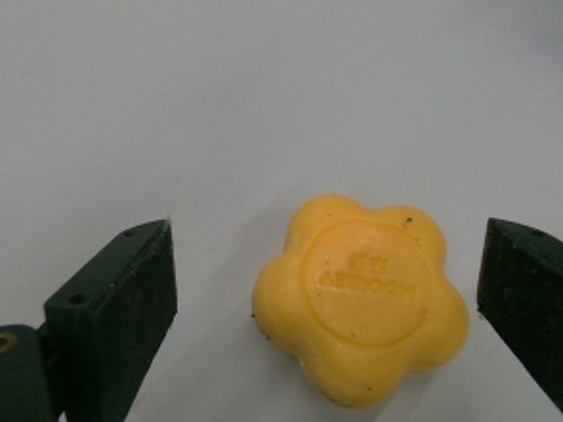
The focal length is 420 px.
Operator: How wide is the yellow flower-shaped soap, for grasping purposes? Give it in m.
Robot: roughly 0.059 meters
